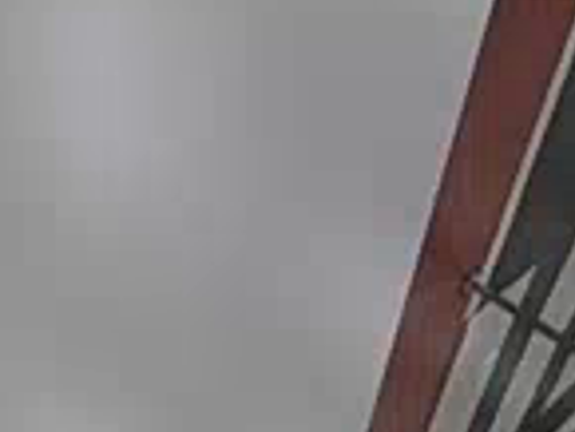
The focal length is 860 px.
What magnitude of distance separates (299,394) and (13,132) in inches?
14.85

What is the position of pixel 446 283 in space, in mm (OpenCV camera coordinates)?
(575, 254, 3562)

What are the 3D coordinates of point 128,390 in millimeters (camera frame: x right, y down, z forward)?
(-81, 89, 435)

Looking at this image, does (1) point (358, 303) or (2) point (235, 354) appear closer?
(2) point (235, 354)

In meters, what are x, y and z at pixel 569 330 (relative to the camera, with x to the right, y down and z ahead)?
(1.571, 0.659, 5.582)

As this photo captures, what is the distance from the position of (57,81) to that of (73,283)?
0.333 ft

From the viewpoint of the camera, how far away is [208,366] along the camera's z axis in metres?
0.489

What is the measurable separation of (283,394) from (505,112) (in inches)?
104.60

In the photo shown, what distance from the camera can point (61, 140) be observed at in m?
0.304

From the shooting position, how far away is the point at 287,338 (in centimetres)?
54.9

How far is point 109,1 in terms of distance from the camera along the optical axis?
287 millimetres

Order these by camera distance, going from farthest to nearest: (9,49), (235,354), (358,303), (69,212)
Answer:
(358,303) → (235,354) → (69,212) → (9,49)

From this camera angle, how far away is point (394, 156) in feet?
1.731

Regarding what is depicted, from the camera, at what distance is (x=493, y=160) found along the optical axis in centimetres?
326.2

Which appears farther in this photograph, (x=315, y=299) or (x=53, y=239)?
(x=315, y=299)

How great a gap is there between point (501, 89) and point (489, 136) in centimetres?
18.9

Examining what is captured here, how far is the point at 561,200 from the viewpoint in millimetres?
4103

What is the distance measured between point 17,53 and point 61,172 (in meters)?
0.059

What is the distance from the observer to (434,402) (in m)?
4.333

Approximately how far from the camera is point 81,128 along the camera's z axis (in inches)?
12.17

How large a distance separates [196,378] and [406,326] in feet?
9.987

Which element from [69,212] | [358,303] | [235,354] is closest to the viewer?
[69,212]
